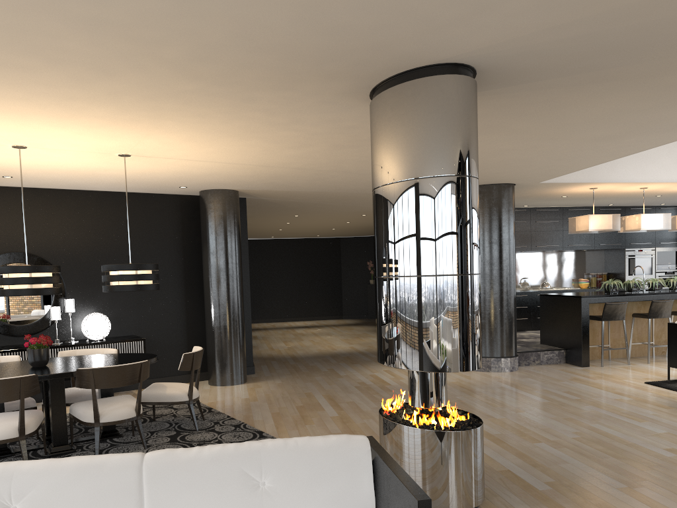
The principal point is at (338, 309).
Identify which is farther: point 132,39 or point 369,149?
point 369,149

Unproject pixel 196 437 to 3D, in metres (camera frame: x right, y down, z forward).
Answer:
(-1.34, 1.21, 5.53)

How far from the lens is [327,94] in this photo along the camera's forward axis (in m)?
3.96

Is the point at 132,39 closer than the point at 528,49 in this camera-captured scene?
Yes

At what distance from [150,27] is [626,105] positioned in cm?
355

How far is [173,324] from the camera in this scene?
27.6ft

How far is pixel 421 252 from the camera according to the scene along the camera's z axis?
3.57 meters

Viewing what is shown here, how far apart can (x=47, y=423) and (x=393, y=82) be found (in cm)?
440

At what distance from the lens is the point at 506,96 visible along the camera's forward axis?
4.17 metres

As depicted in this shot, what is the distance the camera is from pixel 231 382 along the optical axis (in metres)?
8.20

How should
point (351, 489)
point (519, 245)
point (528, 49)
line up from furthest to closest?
1. point (519, 245)
2. point (528, 49)
3. point (351, 489)

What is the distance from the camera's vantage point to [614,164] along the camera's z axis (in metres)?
8.67

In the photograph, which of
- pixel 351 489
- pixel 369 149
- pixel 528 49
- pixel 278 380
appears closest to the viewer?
pixel 351 489

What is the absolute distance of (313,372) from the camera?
9072 millimetres

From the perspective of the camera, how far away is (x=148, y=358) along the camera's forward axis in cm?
557

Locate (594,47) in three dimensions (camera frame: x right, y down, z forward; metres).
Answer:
(1.44, -1.47, 3.28)

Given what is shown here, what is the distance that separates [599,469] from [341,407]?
9.79ft

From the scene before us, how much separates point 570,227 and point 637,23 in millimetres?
6833

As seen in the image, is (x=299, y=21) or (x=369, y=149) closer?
(x=299, y=21)

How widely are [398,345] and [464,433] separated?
0.67 m

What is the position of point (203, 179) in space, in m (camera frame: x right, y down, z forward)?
(-1.66, -1.61, 7.22)

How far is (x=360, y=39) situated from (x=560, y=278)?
10819 millimetres

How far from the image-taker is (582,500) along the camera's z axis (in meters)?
3.78
